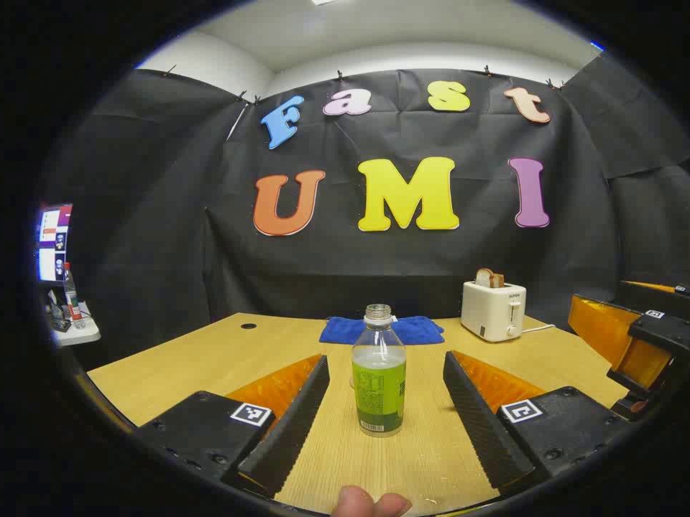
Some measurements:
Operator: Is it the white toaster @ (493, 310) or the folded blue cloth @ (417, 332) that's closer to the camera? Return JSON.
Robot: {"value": "white toaster"}
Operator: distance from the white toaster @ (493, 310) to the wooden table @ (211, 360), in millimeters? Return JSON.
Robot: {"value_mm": 664}
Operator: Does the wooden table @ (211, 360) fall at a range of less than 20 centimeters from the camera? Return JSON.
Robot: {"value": false}
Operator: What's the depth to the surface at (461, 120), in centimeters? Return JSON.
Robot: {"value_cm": 63.9}
